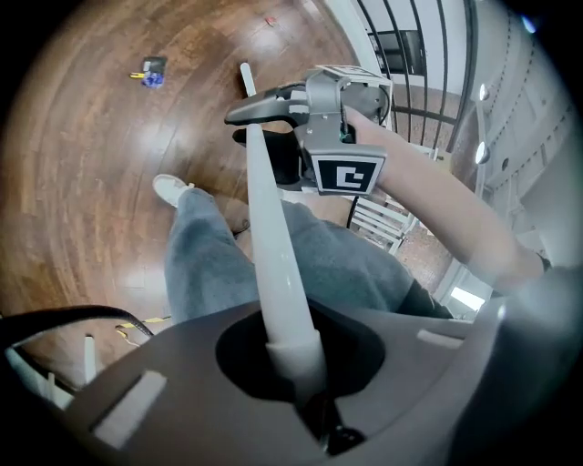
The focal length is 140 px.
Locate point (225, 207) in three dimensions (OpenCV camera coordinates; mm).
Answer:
(-330, -113, 647)

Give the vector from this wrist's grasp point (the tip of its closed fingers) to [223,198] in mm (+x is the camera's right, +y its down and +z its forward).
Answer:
(-336, -202, 510)

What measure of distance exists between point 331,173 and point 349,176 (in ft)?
0.05

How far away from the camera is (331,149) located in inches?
3.59

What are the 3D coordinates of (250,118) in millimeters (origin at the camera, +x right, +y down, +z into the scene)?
(-49, -135, 137)

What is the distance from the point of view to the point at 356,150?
0.09 meters

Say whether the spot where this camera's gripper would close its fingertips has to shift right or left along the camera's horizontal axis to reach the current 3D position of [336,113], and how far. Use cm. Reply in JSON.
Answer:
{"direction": "right", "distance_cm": 3.2}

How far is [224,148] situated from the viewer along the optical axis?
1.684 feet

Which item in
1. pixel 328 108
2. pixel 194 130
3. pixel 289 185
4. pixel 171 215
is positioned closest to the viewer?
pixel 328 108

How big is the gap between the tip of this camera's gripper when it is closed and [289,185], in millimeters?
122

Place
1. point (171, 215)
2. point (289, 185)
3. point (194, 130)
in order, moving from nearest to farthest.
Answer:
point (289, 185) → point (194, 130) → point (171, 215)

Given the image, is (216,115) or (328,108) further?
(216,115)

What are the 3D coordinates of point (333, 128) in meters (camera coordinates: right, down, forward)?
(0.035, -0.082, 0.095)

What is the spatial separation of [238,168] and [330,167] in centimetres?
62.0

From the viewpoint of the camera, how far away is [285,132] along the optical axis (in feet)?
2.18

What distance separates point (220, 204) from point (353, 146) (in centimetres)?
66.5

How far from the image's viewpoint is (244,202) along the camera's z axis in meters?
0.71

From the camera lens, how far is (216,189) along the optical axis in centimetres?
57.7

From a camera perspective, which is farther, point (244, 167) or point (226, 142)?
point (244, 167)

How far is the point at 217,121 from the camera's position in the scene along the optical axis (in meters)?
0.43

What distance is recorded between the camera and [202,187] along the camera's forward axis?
530 mm

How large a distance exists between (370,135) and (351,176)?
0.06m

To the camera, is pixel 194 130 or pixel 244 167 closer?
pixel 194 130

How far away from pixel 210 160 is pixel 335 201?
1132mm

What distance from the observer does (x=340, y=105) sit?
0.308ft

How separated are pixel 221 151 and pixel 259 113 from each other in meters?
0.51
